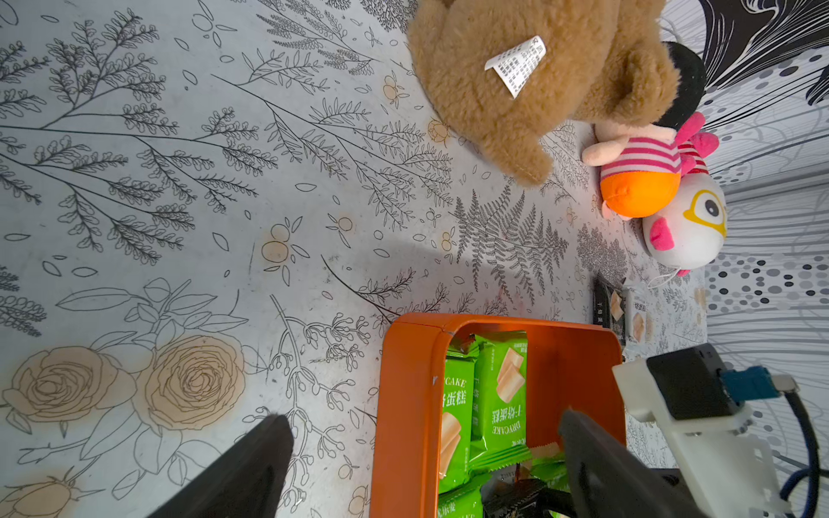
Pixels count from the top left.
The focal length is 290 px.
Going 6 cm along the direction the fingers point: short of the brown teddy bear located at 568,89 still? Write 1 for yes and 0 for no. 1
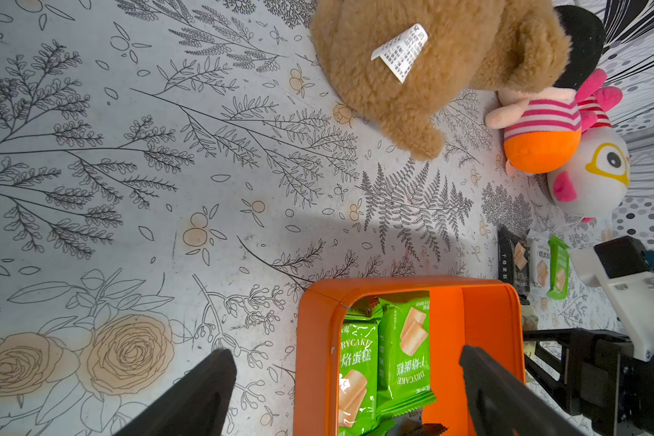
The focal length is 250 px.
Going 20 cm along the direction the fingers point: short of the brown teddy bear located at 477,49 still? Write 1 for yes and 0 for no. 0
